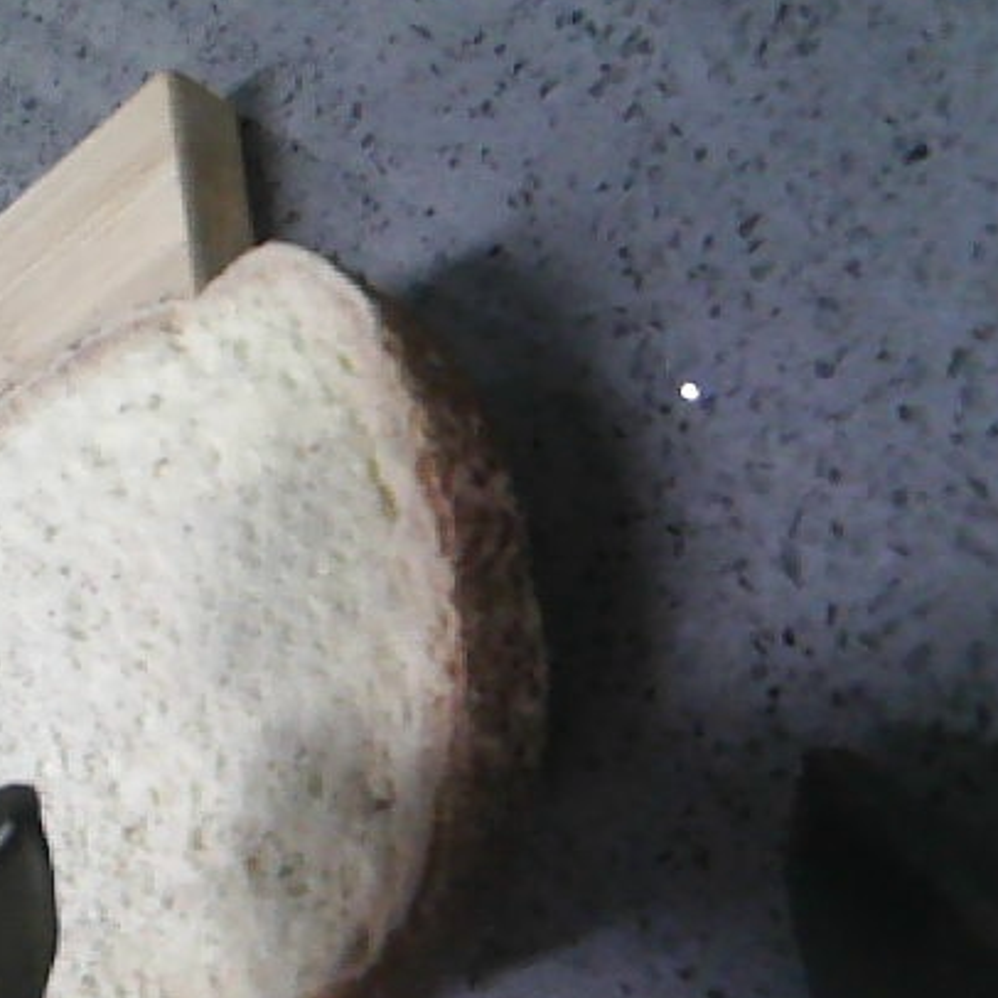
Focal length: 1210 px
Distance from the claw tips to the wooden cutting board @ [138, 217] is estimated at one hundred thirty-five millimetres.
